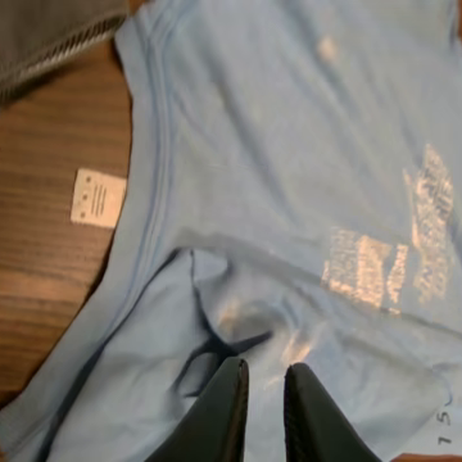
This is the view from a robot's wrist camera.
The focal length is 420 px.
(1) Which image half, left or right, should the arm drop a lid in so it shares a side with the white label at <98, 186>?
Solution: Left
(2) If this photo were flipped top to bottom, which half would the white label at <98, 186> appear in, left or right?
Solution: Left
